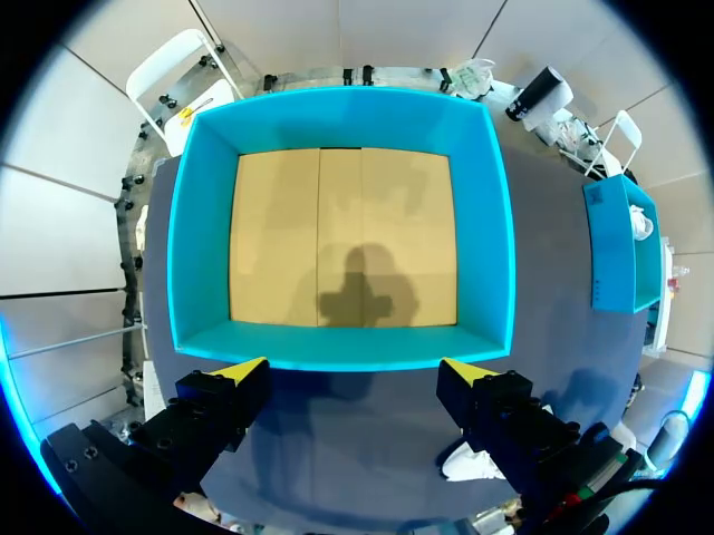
<question>Would you say the shoebox at (491, 223) is behind the point at (320, 77), depth-wise, from the camera's view?</question>
<answer>no</answer>
<question>The point at (237, 274) is how far from the camera, in millimetres? Number only.</question>
<answer>337</answer>
<question>depth from camera for the point at (377, 434)
(Unit: millimetres) Number only.</question>
<answer>342</answer>
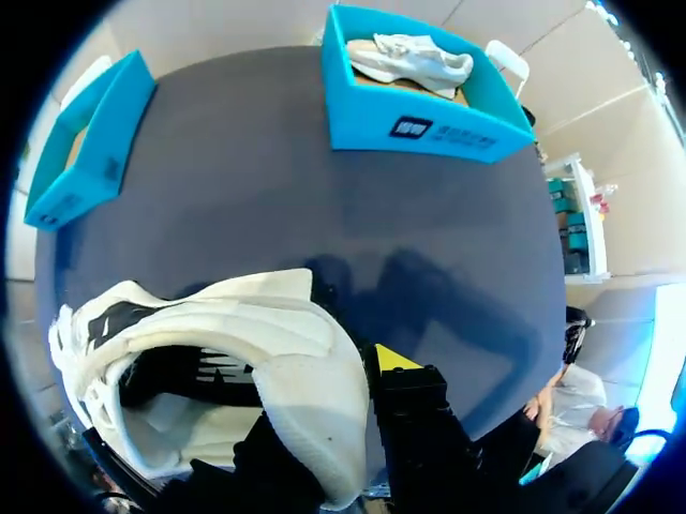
<question>Would you say the point at (513, 364) is behind the point at (289, 248), depth-wise, from the camera's view?</question>
<answer>yes</answer>
<question>The point at (193, 287) is how far from the camera, in millimetres? Number only.</question>
<answer>254</answer>
<question>depth from camera for the point at (392, 80)
(Unit: millimetres) Number only.</question>
<answer>362</answer>
